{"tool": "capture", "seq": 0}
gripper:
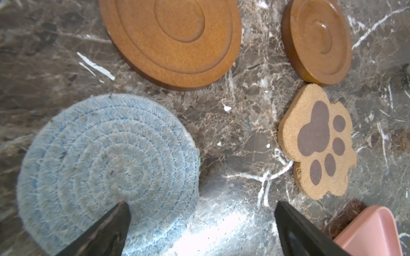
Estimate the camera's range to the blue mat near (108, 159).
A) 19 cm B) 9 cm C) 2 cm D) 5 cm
B)
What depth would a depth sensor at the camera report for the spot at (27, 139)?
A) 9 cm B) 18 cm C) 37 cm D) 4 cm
A)
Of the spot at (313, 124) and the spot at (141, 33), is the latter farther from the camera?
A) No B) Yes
A)
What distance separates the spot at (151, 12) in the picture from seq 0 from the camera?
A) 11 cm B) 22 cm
A)
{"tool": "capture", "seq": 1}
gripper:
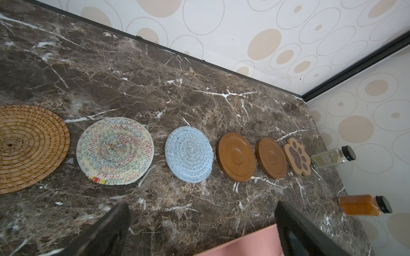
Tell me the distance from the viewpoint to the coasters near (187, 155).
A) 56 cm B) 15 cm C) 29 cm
C)
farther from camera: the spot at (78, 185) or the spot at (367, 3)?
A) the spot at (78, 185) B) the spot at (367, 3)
B)
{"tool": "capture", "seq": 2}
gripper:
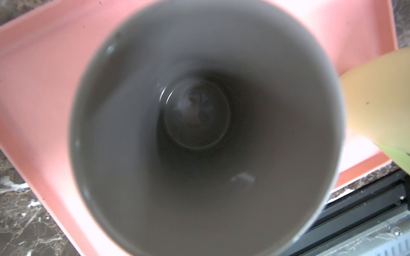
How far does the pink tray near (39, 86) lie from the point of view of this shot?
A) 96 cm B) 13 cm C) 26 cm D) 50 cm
B)
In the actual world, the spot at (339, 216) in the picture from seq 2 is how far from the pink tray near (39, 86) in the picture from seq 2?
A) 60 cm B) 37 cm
B)
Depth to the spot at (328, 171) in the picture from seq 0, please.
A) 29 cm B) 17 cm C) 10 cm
B)
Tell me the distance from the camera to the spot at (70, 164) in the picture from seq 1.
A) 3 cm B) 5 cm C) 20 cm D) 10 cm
C)
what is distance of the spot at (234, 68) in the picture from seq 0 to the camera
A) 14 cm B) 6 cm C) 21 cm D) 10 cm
A)
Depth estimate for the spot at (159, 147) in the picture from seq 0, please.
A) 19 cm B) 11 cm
B)
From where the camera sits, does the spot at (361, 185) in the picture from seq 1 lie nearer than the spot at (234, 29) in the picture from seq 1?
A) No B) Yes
A)
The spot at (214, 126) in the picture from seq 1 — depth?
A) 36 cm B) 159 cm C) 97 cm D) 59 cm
A)
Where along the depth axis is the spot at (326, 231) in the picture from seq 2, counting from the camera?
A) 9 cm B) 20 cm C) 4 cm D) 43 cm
B)
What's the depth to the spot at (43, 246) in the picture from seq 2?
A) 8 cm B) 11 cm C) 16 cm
C)
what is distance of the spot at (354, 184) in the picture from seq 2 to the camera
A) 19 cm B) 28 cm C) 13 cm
A)
